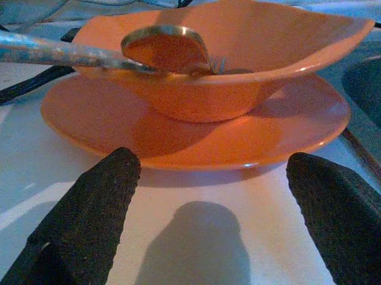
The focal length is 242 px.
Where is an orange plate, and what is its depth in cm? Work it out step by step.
Pixel: (196, 136)
Opposite edges: (47, 123), (348, 121)
Size in pixels = sqrt((348 - 47)^2 + (123 - 121)^2) = 301 px
True size: about 19.3 cm
Distance from the camera = focal length * true size / size in pixels = 242 * 19.3 / 301 = 15.5 cm
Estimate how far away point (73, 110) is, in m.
0.178
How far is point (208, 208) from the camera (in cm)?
12.5
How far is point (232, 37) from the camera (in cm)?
23.5
